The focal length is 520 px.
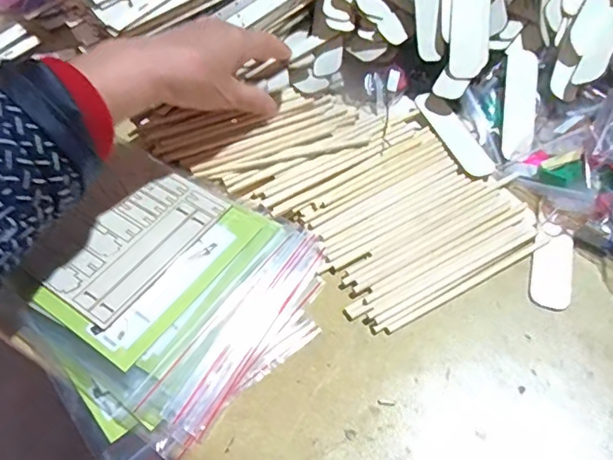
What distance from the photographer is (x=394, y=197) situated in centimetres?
42.4

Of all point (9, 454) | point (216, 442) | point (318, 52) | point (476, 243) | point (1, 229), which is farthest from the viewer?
point (9, 454)

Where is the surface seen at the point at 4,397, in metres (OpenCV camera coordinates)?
(-0.605, 0.336, 1.051)

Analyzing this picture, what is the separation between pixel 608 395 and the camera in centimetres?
33.3

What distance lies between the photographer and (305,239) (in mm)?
395

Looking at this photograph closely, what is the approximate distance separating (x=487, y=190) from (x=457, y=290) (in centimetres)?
9.9

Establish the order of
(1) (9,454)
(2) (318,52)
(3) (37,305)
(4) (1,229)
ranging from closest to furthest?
(4) (1,229) → (3) (37,305) → (2) (318,52) → (1) (9,454)

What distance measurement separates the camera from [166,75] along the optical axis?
354 millimetres

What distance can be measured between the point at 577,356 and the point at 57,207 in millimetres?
347

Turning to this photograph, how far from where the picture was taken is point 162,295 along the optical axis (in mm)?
359

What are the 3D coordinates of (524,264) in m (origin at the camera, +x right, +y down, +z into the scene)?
(0.163, 0.026, 0.392)

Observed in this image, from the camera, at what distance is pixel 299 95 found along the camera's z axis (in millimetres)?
479

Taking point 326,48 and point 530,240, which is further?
point 326,48

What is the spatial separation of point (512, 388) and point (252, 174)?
25.1 centimetres

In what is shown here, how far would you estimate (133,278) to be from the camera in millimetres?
365

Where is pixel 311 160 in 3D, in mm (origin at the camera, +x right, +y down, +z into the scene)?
(4, -59, 441)

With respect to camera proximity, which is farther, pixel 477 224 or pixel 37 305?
pixel 477 224

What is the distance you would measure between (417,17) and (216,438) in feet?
1.28

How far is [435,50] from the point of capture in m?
0.49

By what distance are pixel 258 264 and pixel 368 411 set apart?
0.404 feet

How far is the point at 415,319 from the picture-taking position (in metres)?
0.37

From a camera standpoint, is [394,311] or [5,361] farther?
[5,361]

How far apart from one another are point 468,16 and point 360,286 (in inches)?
10.92
